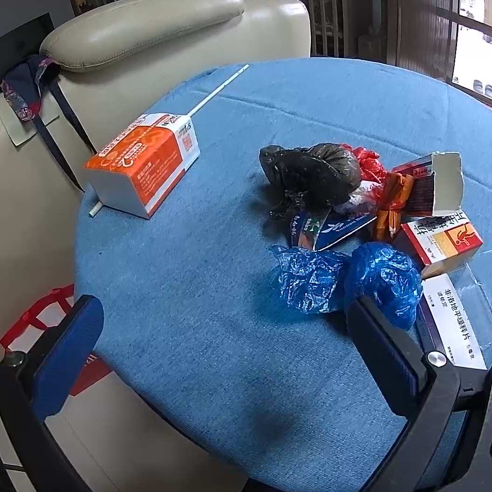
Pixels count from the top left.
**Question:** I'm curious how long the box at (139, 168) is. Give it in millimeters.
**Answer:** 156 mm

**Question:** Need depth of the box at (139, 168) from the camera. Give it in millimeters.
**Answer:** 296 mm

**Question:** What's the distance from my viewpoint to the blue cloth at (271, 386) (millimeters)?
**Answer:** 186 mm

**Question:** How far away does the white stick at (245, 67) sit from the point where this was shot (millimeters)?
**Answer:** 665 mm

